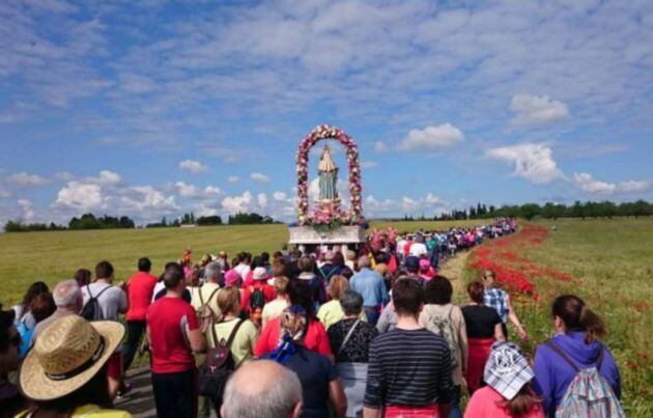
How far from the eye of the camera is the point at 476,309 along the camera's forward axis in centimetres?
600

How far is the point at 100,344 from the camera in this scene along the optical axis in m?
2.89

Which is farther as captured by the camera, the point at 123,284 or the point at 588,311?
the point at 123,284

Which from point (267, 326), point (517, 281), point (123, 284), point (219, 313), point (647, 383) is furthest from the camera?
point (517, 281)

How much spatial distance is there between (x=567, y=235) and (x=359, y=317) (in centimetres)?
6931

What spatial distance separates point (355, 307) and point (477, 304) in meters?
1.87

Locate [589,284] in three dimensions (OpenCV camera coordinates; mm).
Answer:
(8570, 2468, 17109)

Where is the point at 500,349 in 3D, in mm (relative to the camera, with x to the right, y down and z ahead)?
(1078, 869, 3256)

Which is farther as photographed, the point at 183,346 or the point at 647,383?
the point at 647,383

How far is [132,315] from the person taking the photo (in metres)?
8.30

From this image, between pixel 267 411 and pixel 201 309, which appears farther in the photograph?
pixel 201 309

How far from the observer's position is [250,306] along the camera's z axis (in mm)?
7707

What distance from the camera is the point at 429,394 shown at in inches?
159

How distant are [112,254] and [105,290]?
135ft

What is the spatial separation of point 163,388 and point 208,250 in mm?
44312

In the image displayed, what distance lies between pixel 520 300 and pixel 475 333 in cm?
769

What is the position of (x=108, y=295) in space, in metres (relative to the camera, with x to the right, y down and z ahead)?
(-3.00, 1.18, 7.21)

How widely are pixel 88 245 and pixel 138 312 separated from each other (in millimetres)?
51081

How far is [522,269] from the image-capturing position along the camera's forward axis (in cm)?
1978

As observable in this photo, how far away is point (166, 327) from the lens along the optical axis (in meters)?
5.38

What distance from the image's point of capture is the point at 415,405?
404cm

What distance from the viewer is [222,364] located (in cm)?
495

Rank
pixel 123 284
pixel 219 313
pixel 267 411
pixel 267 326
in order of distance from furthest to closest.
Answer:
pixel 123 284 > pixel 219 313 > pixel 267 326 > pixel 267 411
